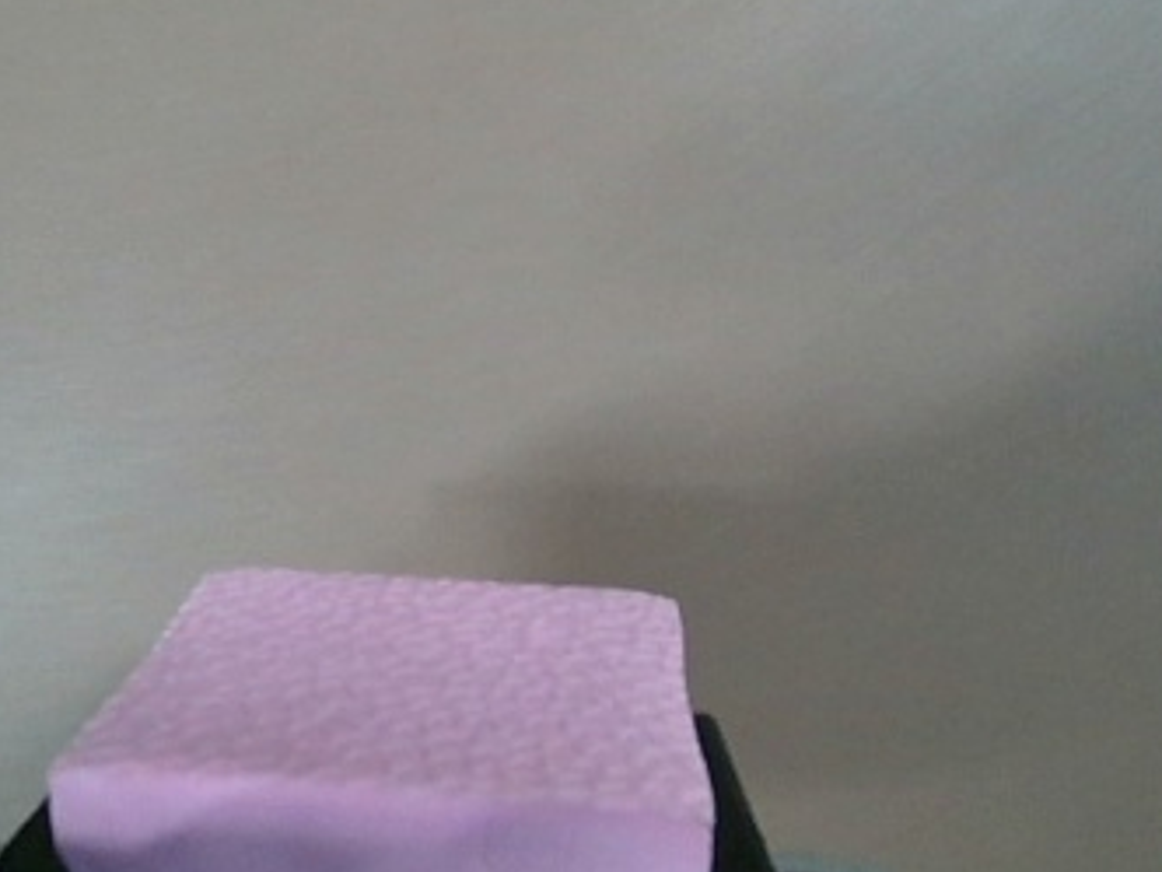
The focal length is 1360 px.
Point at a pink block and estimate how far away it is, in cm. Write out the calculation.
Location: (383, 824)
Endpoints: (64, 850), (708, 850)
Size in pixels = 708 - 64 = 644 px
Physical size ~ 5.8 cm
Distance from the camera = focal length * physical size / size in pixels = 1360 * 5.8 / 644 = 12.2 cm
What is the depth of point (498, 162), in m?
0.244
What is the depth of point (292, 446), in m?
0.244
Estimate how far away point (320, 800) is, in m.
0.116
